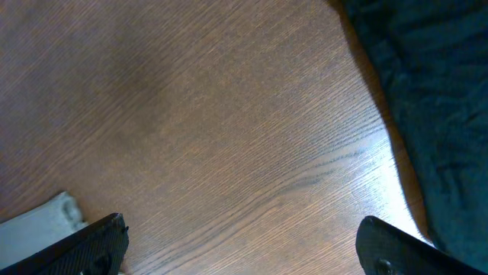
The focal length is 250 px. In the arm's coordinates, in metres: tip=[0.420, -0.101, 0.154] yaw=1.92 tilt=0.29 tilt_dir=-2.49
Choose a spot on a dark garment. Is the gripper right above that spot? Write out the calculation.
Dark garment: at (422, 35)
Going straight down, the gripper lands at: (256, 145)
Error right in the image: about 0.135 m
Error up in the image: about 0.101 m
Image right, in the arm's axes = (cos(yaw), sin(yaw)) = (cos(1.92), sin(1.92)) = (-0.342, 0.940)
Image up, in the arm's axes = (-sin(yaw), cos(yaw)) = (-0.940, -0.342)
Move = error right * image right + error up * image up = 0.135 * (-0.342, 0.940) + 0.101 * (-0.940, -0.342) = (-0.141, 0.092) m
Target = tip + move = (0.420, -0.101) + (-0.141, 0.092) = (0.279, -0.009) m
Length of the move = sqrt((-0.141)^2 + 0.092^2) = 0.168 m
Lined up (within 0.02 m)? 0.168 >= 0.02, so no
